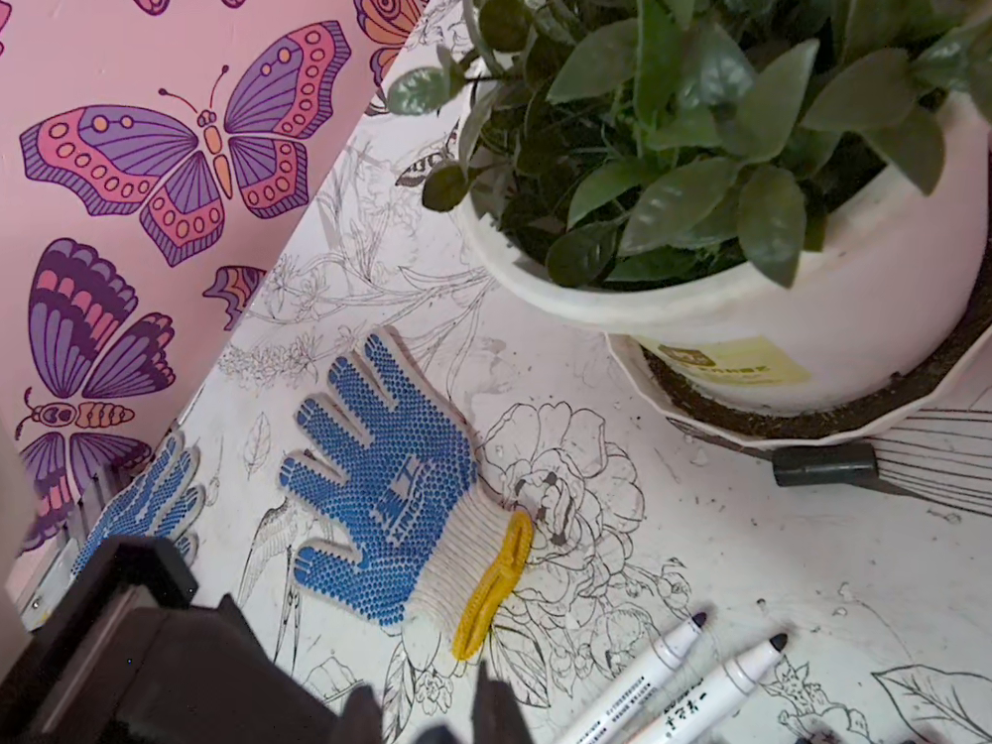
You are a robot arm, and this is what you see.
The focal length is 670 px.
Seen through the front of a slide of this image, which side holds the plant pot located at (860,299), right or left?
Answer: right
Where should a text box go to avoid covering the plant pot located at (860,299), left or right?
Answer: left
